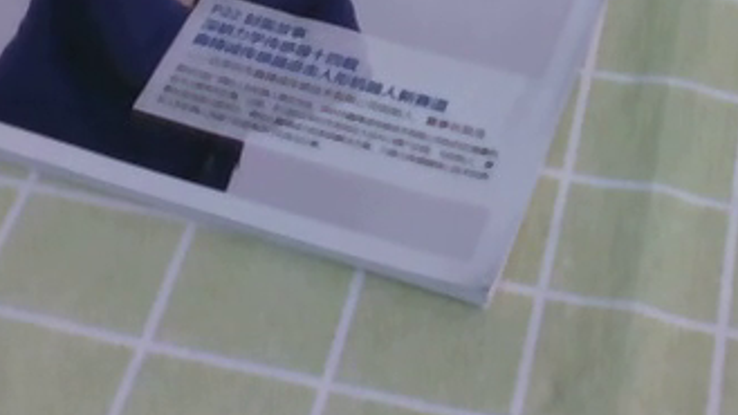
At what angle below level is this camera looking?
55°

